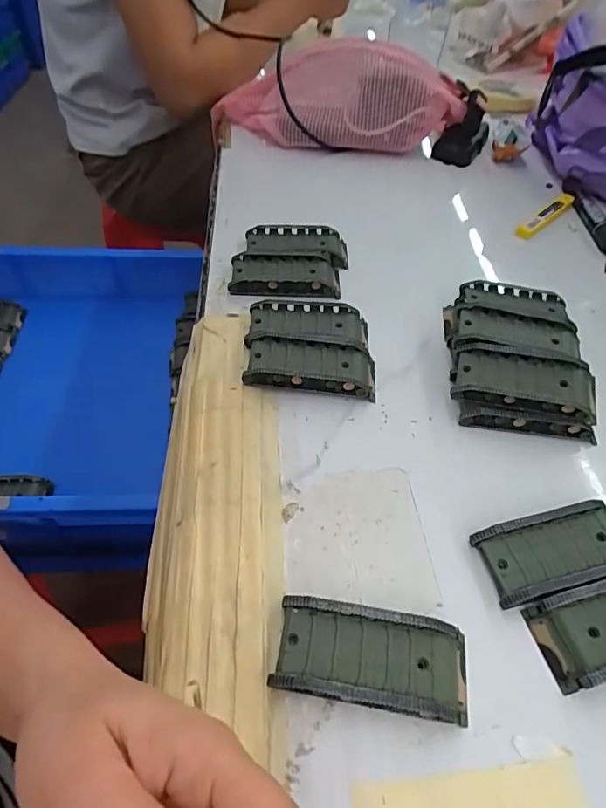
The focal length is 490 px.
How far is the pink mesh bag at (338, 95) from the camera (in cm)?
60.5
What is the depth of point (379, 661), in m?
0.24
